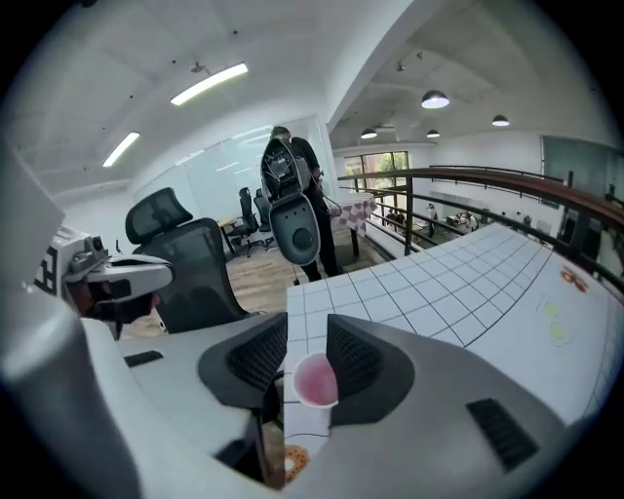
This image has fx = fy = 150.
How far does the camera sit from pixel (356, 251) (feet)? 6.3
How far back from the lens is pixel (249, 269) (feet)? 7.7
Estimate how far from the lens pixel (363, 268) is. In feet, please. 5.5
